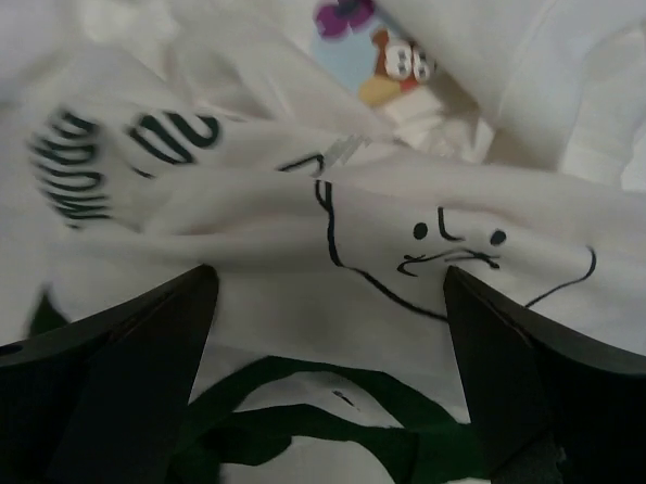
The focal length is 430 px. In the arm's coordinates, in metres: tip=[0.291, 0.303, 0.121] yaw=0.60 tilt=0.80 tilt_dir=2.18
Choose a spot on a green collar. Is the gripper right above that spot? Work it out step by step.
Green collar: pixel (326, 420)
Going straight down, the gripper lands at: (329, 277)
Gap right in the picture ≈ -0.007 m
Gap up in the picture ≈ -0.102 m
Picture right, in the arm's axes = (cos(yaw), sin(yaw)) = (cos(0.60), sin(0.60)) = (0.825, 0.565)
Picture up, in the arm's axes = (-sin(yaw), cos(yaw)) = (-0.565, 0.825)
Move = gap right × picture right + gap up × picture up = -0.007 × (0.825, 0.565) + (-0.102) × (-0.565, 0.825) = (0.052, -0.088) m
Target = tip + move = (0.291, 0.303) + (0.052, -0.088) = (0.343, 0.215) m
Length of the move = √(0.052² + (-0.088)²) = 0.102 m
Lined up (within 0.02 m)? 0.102 ≥ 0.02, so no
